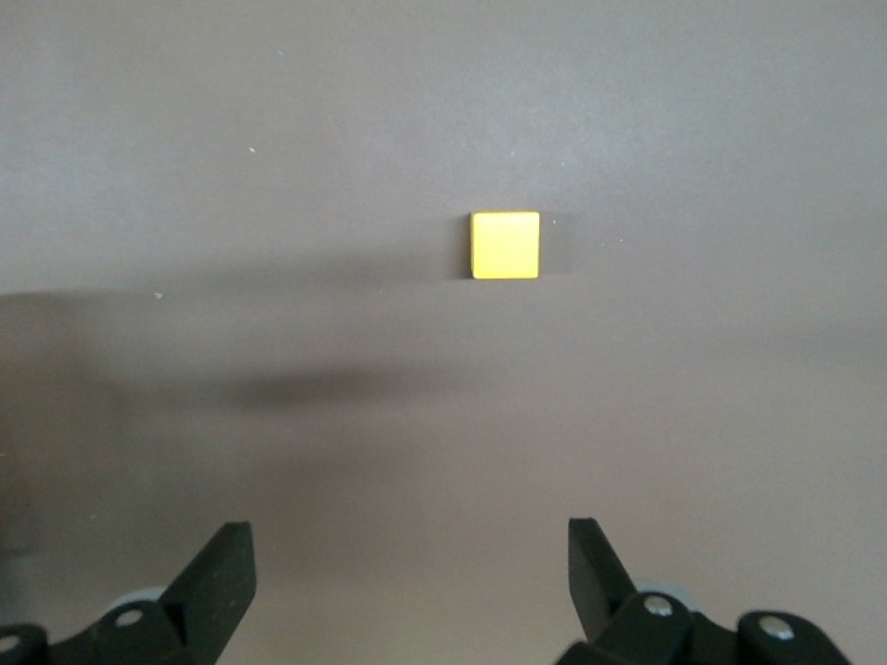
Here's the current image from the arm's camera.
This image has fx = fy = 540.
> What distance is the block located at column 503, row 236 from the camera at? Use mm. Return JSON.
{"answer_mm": 409}
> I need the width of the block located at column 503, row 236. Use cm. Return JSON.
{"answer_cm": 5.1}
